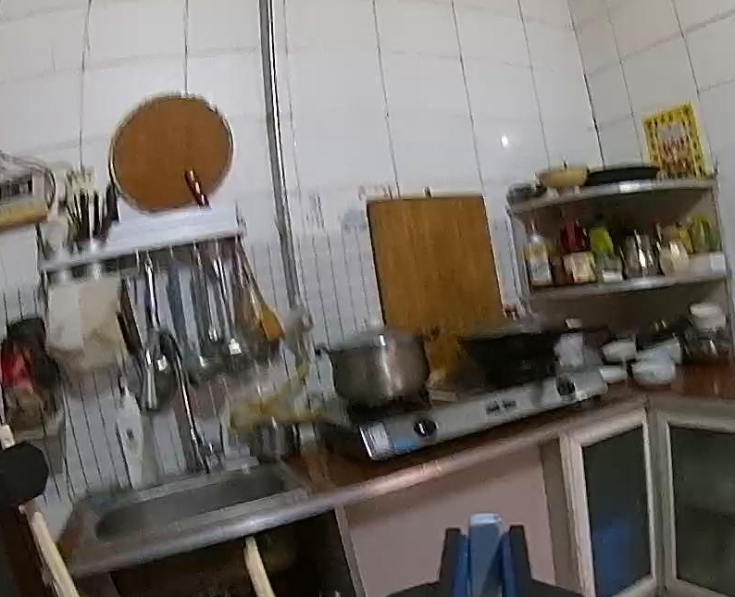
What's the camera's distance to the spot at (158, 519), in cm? 109.0
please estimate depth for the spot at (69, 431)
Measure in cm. 142.7
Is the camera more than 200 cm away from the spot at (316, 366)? No.
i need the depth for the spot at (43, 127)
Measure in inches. 57.4
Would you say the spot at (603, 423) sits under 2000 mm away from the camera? Yes.
